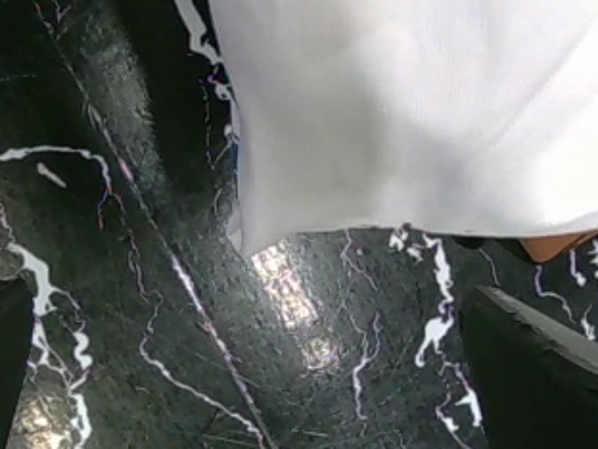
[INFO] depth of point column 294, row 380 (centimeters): 28
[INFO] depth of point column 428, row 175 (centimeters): 17
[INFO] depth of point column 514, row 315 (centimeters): 13
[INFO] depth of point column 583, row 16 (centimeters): 15
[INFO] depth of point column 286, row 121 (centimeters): 16
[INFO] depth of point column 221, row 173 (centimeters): 26
